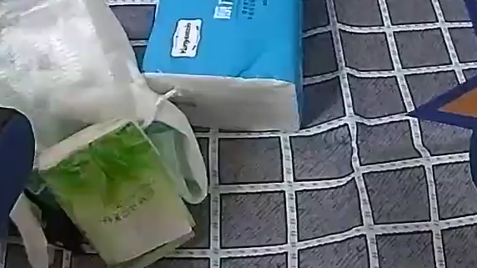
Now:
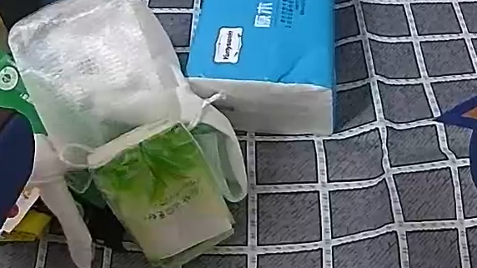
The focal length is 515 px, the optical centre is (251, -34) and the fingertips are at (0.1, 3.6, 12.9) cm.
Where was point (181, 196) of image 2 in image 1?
[137, 198]
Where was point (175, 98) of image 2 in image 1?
[130, 95]
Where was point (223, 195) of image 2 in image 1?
[182, 196]
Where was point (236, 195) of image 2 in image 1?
[195, 196]
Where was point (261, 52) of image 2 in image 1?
[221, 45]
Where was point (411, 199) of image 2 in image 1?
[382, 199]
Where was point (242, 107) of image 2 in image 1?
[203, 103]
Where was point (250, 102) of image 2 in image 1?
[211, 97]
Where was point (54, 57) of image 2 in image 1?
[8, 53]
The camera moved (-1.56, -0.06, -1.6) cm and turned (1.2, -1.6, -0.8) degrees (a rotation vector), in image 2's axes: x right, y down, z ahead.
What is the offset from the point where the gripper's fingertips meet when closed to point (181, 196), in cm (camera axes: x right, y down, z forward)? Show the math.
In image 1: (137, 198)
Lens distortion: too large to triangulate
Depth: about 24.7 cm
Right of the camera: about -3.7 cm
Down from the camera: about 12.0 cm
From the fingertips = (right, down, depth) - fingertips = (-3.7, 12.0, 24.7) - (0.1, 3.6, 12.9) = (-3.8, 8.4, 11.8) cm
Is that point where the fingertips would close? no
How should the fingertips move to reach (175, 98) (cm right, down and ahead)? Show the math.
In image 1: (130, 95)
Lens distortion: too large to triangulate
Depth: about 28.1 cm
Right of the camera: about -4.3 cm
Down from the camera: about 7.5 cm
From the fingertips = (right, down, depth) - fingertips = (-4.3, 7.5, 28.1) - (0.1, 3.6, 12.9) = (-4.4, 3.9, 15.2) cm
Is that point where the fingertips would close? no
